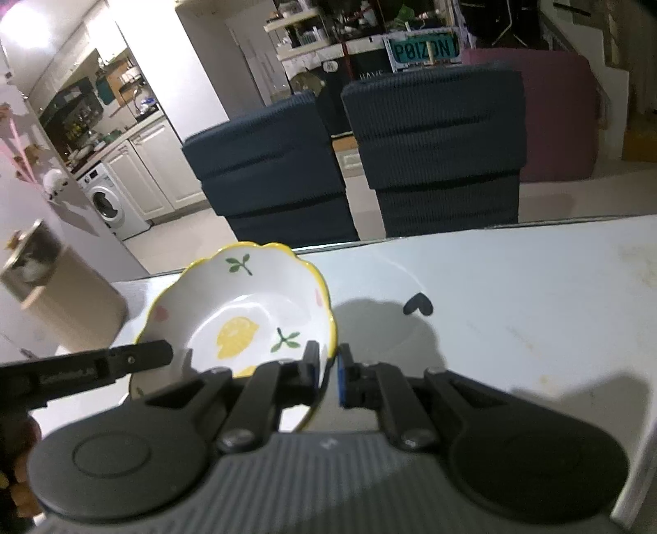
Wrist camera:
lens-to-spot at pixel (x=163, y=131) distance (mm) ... 1855
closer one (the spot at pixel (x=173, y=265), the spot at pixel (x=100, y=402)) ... spot at pixel (x=100, y=402)
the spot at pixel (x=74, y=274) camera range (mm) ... 337
